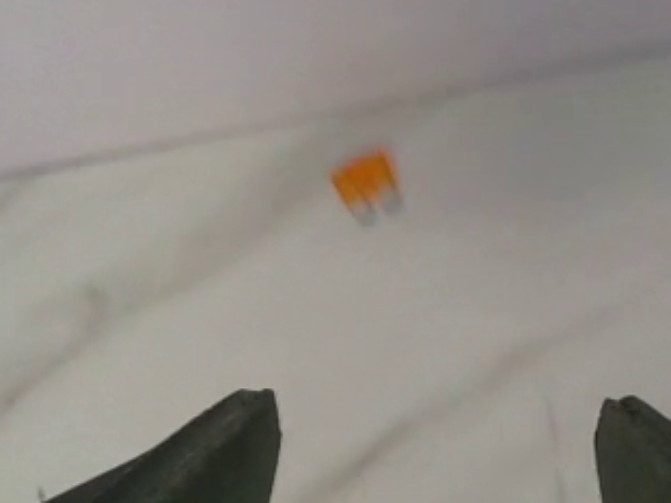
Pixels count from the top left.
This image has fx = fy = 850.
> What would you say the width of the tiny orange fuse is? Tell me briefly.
0.019 meters wide.
